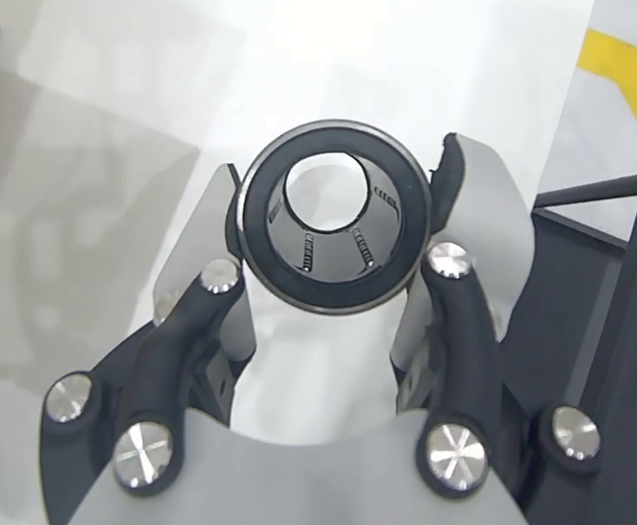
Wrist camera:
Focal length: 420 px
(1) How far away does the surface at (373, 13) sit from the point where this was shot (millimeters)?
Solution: about 210 millimeters
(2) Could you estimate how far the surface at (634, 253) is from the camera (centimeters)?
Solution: about 44.6 centimeters
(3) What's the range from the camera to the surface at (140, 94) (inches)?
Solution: about 8.5 inches
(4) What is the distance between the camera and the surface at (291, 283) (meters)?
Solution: about 0.110 meters
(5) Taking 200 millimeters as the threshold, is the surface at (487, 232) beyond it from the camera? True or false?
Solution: false
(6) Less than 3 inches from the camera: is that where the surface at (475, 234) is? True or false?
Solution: false
